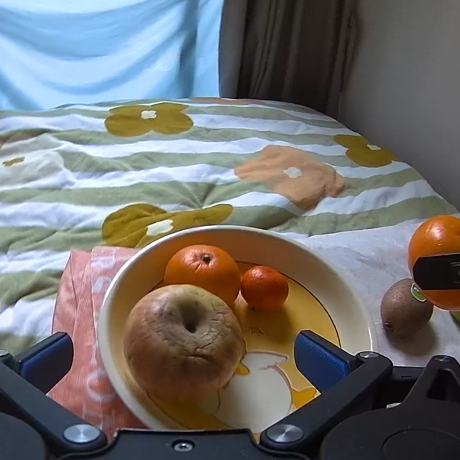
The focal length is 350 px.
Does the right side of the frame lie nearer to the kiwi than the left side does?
yes

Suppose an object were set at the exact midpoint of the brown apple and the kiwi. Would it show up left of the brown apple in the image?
no

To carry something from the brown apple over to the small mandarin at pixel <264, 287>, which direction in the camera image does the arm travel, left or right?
right

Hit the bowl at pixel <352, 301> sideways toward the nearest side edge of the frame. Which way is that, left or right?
right

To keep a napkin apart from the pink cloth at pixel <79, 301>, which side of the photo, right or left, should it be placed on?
right

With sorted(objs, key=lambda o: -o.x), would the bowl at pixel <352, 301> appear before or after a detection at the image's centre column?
before

